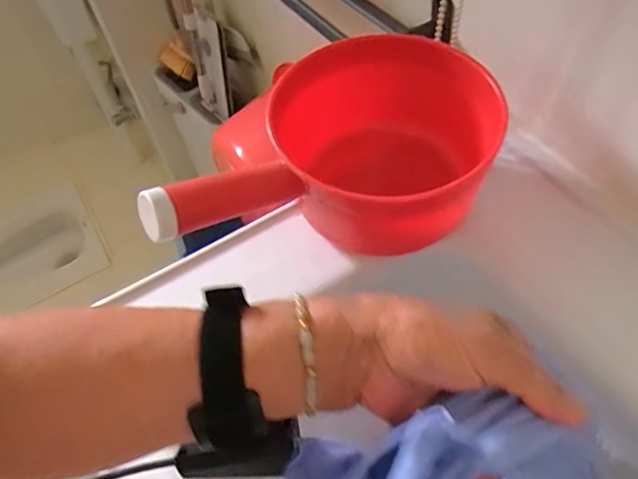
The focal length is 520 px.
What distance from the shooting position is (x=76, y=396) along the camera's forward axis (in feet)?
0.792

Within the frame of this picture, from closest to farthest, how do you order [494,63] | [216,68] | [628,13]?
[628,13]
[494,63]
[216,68]

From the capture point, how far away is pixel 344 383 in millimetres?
272

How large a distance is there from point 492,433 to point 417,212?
0.183m

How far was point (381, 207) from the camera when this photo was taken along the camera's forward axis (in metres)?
0.380

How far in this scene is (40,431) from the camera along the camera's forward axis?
0.238 meters

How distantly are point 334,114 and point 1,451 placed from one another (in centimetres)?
39.0

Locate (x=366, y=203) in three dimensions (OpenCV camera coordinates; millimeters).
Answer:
(35, -26, 379)

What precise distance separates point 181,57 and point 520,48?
3.735ft

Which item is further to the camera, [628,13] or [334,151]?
[334,151]

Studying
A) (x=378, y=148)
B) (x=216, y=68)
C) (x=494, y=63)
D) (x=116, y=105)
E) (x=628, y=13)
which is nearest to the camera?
(x=628, y=13)

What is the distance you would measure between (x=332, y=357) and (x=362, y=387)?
0.023 meters

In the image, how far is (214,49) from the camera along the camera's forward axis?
44.27 inches

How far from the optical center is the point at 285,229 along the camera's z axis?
49.7 cm

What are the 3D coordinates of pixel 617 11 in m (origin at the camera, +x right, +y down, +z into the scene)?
(0.236, -0.180, 0.412)

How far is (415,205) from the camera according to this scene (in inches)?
15.17

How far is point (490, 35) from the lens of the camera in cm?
47.8

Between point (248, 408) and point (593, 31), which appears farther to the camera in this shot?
point (593, 31)

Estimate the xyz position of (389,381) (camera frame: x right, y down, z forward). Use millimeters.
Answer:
(37, 74, 272)

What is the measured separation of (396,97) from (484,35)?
96 millimetres

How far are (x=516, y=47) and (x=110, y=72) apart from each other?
1515 millimetres

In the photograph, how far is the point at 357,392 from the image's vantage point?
0.899 feet
